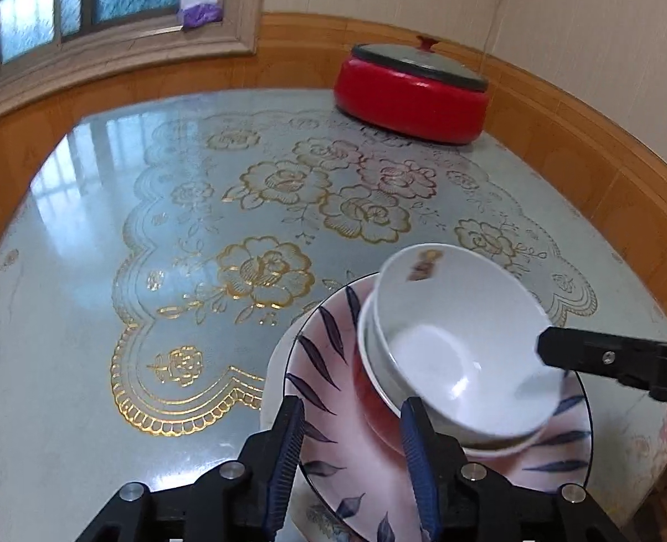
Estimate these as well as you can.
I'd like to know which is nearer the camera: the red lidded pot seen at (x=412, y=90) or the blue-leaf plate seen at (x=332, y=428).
the blue-leaf plate
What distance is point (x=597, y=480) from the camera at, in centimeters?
~19 cm
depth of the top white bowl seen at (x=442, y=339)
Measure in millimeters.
~204 mm
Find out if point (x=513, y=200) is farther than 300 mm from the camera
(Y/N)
Y
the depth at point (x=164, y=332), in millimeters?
~262 mm
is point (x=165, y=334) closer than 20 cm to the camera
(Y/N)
N
